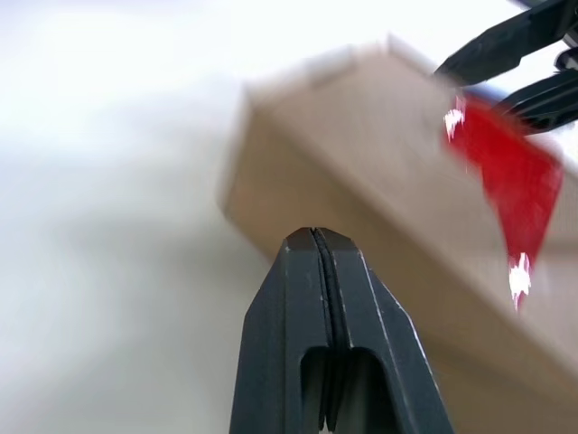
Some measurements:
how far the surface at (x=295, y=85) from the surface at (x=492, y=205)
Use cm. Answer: Roughly 7.5 cm.
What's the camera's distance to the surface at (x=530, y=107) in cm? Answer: 15.4 cm.
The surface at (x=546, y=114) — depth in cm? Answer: The surface at (x=546, y=114) sits about 15.3 cm away.
